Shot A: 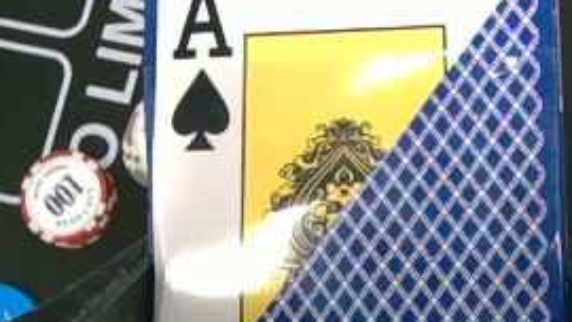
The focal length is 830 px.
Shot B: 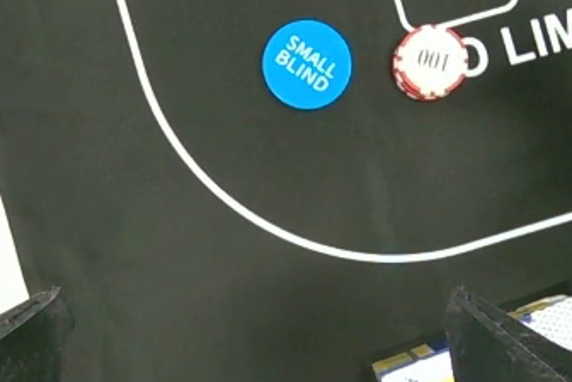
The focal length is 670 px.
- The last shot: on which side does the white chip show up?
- right
